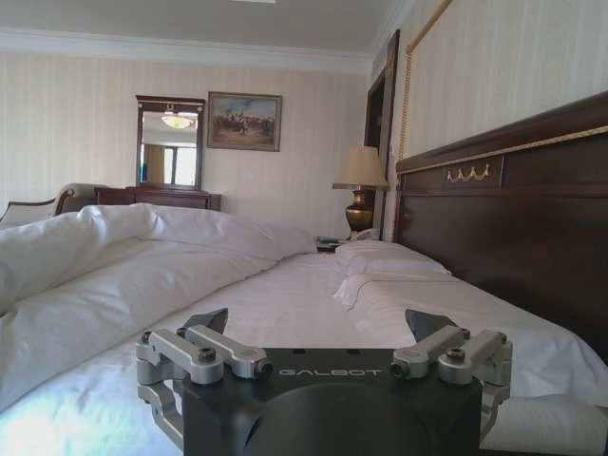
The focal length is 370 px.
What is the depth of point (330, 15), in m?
3.21
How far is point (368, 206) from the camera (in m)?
2.90
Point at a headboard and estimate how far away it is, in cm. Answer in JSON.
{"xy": [505, 204], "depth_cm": 117.0}
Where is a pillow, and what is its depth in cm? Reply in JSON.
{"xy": [364, 256], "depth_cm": 166.2}
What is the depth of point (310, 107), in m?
4.05
